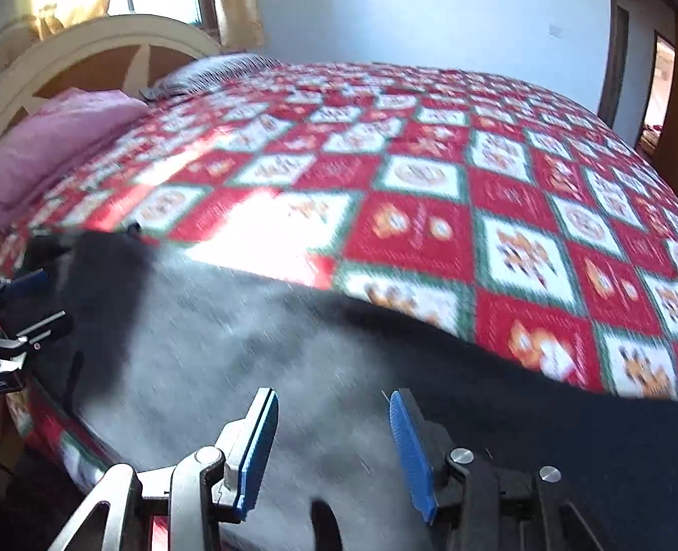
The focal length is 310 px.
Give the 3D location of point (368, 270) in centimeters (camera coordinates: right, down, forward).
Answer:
(2.0, -0.3, 21.0)

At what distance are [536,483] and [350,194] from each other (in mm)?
268

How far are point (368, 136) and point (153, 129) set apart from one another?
56.9 cm

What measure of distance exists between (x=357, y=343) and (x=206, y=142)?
450 mm

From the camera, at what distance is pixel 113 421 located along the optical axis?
0.142m

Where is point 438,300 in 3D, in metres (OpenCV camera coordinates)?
(0.062, 0.015, 0.188)

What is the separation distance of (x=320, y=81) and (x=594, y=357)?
87.8 centimetres

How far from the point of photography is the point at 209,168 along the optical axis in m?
0.362

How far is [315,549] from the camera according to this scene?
9.6 cm

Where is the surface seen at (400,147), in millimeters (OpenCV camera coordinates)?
(79, -165, 371)

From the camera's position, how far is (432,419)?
0.128 meters

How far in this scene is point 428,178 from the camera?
30.0 cm

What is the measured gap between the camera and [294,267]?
0.220m

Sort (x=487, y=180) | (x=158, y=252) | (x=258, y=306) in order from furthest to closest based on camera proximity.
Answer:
(x=487, y=180), (x=158, y=252), (x=258, y=306)

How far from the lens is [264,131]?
456mm

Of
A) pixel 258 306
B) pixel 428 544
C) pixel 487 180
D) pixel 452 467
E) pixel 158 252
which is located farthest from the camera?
pixel 487 180

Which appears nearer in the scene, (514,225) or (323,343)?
(323,343)

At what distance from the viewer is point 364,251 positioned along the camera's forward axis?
0.224 meters

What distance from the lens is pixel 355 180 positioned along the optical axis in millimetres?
307

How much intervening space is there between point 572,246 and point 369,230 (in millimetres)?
191

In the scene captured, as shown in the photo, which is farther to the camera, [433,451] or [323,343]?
[323,343]

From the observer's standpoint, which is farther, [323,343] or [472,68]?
[472,68]

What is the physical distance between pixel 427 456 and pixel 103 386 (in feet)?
0.680
